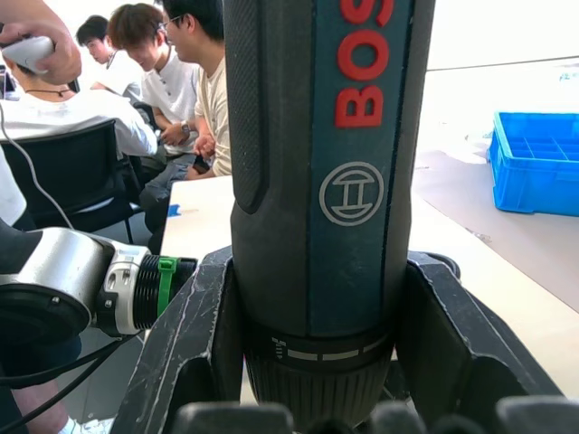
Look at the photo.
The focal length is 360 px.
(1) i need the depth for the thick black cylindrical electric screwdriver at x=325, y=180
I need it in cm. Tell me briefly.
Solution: 5.8cm or so.
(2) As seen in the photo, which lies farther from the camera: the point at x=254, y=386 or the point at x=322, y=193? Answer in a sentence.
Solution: The more distant is the point at x=254, y=386.
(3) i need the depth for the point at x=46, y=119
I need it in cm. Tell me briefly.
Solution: About 101.3cm.
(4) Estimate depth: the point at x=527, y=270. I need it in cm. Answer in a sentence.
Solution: I'd estimate 36.5cm.
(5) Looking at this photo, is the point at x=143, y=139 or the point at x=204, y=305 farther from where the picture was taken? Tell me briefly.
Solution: The point at x=143, y=139, I'd say.
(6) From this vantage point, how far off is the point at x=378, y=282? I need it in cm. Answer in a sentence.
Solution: The depth is 6.7cm.
